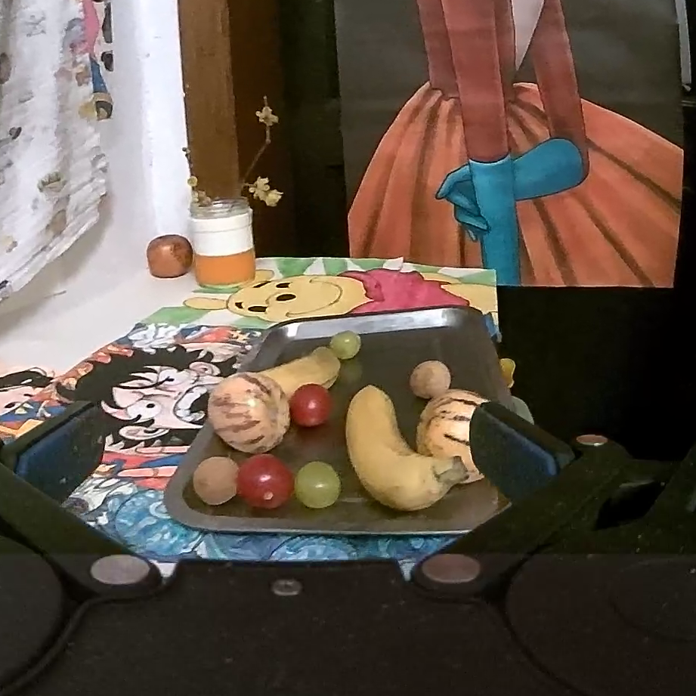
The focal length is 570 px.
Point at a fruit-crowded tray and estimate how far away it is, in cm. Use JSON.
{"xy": [395, 341], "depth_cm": 49.3}
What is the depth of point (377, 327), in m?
0.52
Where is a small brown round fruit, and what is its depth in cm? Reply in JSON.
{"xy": [429, 378], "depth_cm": 38.3}
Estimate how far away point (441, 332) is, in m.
0.50
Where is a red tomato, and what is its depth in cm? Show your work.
Pixel: (265, 481)
Opposite edges: (236, 481), (293, 481)
Apparent span = 293 - 236 = 57 px
True span ≈ 3.1 cm
Depth = focal length * true span / apparent span = 570 * 3.1 / 57 = 31.0 cm
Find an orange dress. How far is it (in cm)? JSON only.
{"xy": [610, 229], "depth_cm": 84.3}
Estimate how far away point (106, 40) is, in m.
0.72
